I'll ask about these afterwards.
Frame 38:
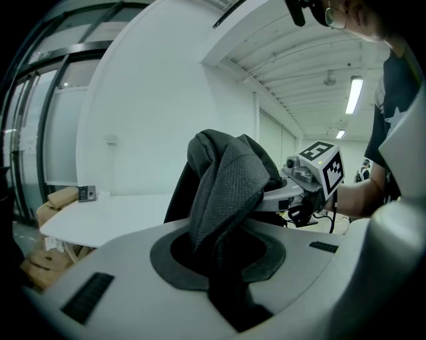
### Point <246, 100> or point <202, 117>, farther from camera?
point <246, 100>

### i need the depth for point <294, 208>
15.9 centimetres

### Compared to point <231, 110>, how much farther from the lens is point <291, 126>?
165.5 centimetres

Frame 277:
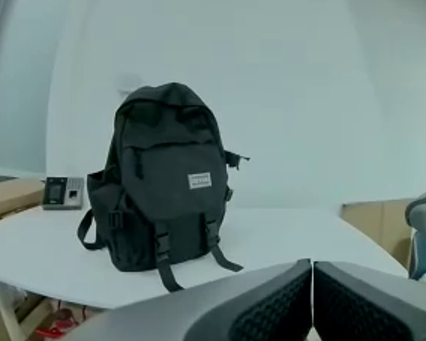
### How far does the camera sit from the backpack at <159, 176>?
49.3 centimetres

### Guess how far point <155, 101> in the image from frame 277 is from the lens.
53.5 centimetres

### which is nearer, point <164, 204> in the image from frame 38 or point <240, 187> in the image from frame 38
point <240, 187> in the image from frame 38

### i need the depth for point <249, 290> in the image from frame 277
8.2 centimetres

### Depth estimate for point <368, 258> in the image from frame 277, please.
44.8 centimetres

